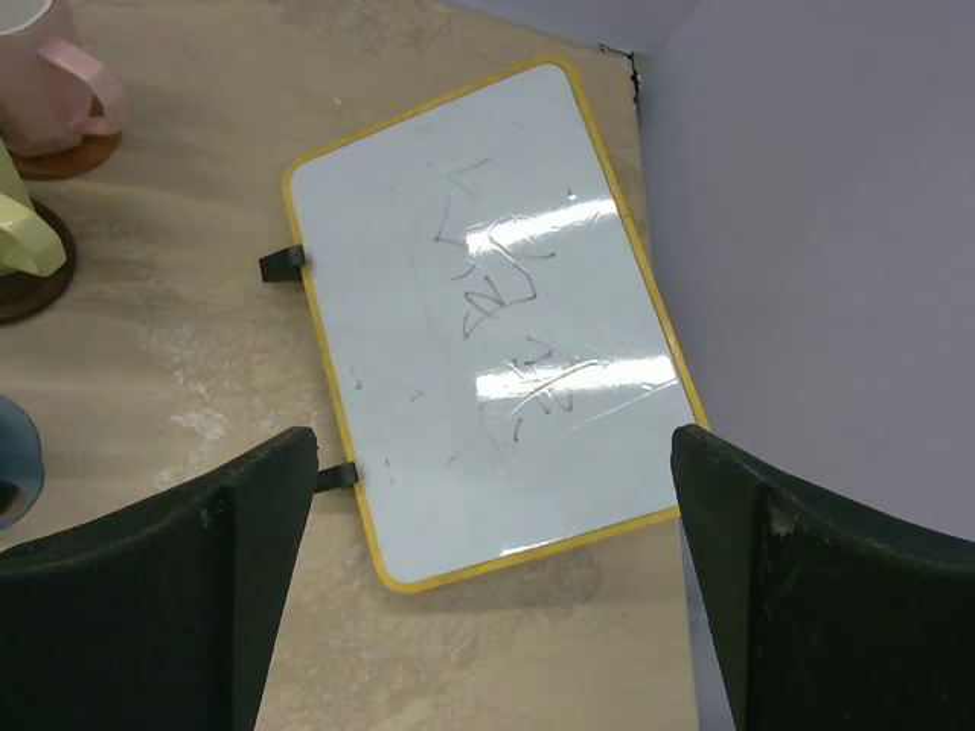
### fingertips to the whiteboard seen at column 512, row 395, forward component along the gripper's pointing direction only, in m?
For the fingertips to be even with the whiteboard seen at column 512, row 395, the arm must advance 0.133 m.

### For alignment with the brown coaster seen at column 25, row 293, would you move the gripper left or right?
Compared with the jaws, the brown coaster seen at column 25, row 293 is off to the left.

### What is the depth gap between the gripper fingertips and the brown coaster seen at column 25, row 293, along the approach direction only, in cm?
The approach depth from the fingertips to the brown coaster seen at column 25, row 293 is about 17.8 cm.

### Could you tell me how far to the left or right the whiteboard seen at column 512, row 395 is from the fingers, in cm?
Relative to the jaws, the side-to-side position of the whiteboard seen at column 512, row 395 is 1.0 cm right.

